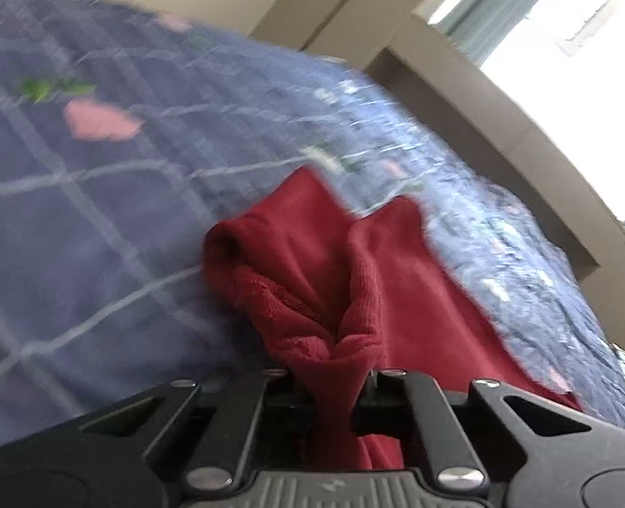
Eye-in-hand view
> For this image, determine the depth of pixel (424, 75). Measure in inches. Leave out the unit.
65.0
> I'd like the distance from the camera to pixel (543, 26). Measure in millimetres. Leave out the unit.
1782
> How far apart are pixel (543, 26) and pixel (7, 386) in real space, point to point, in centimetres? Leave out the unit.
246.1
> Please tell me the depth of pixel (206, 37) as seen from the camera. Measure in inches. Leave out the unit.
16.1
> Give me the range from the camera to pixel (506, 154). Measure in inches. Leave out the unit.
64.1
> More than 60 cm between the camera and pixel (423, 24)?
Yes.
